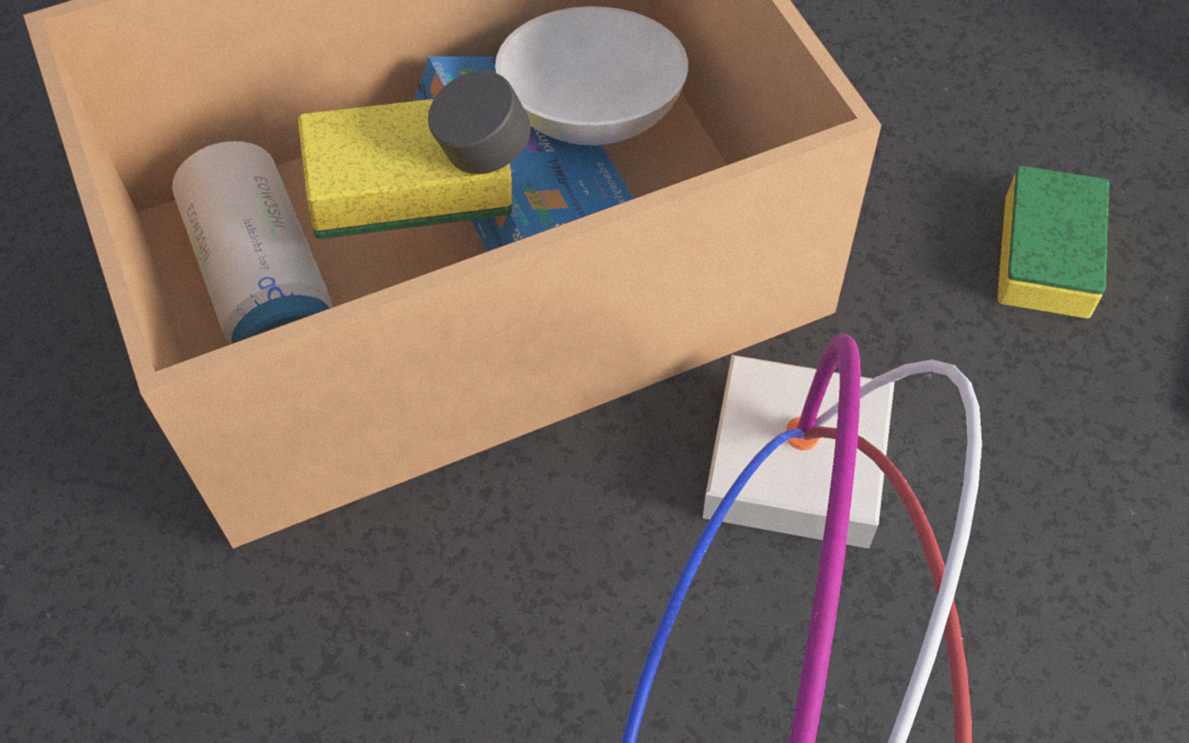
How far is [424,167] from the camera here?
2.452 feet

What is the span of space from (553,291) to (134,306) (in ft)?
0.656

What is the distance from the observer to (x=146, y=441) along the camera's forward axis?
0.788m

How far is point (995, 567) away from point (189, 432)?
430mm

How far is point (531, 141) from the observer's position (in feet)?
2.712

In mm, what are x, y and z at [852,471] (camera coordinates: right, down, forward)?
(94, 36, 492)

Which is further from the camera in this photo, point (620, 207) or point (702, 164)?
point (702, 164)

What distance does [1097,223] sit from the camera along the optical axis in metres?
0.819

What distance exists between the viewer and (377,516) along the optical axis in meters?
0.760

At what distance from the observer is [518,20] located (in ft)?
2.874

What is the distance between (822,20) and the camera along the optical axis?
955 millimetres

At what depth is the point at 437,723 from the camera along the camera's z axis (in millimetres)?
699

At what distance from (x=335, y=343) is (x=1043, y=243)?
0.433m

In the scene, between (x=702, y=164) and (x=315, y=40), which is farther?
(x=702, y=164)

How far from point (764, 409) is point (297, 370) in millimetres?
262

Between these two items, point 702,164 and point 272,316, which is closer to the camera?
point 272,316

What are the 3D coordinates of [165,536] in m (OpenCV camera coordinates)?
(-0.239, 0.092, 0.756)
